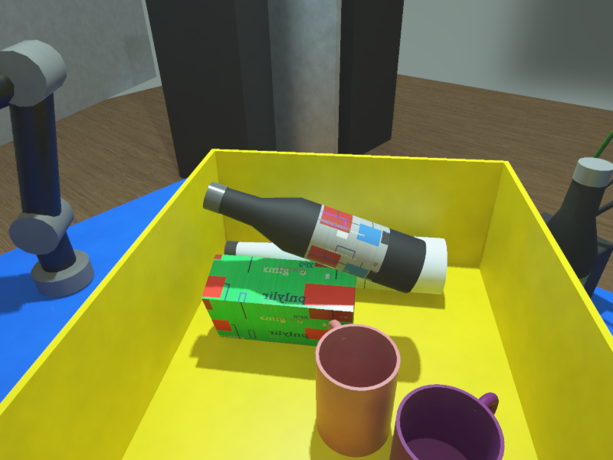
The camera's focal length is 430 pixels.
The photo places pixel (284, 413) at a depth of 45 cm.
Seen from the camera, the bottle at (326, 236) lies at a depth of 43 cm.
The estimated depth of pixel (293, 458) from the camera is 41 cm.
